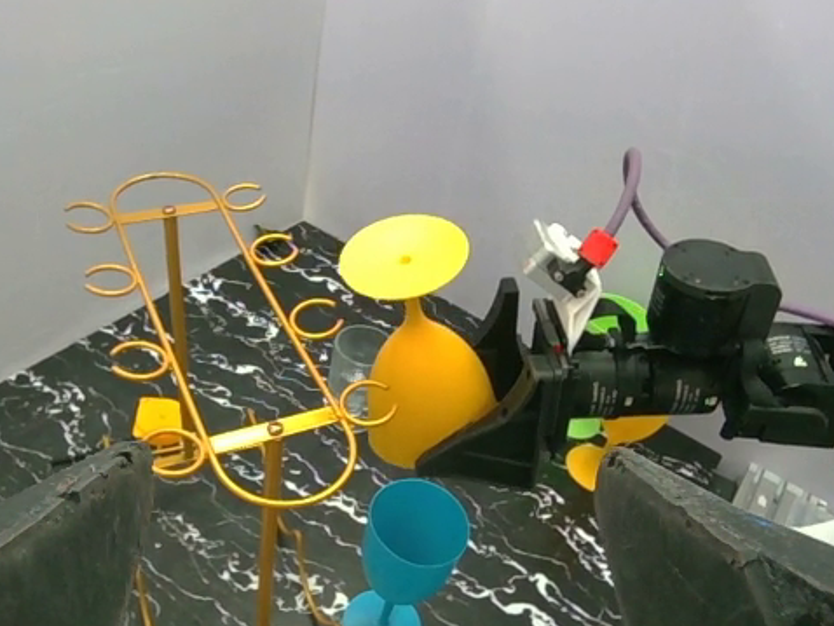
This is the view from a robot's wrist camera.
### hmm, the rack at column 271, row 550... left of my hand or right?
Left

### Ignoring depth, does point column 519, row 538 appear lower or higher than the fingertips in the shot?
Lower

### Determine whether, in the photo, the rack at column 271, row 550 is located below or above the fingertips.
Below

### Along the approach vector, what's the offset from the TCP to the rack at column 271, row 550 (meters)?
0.148 m

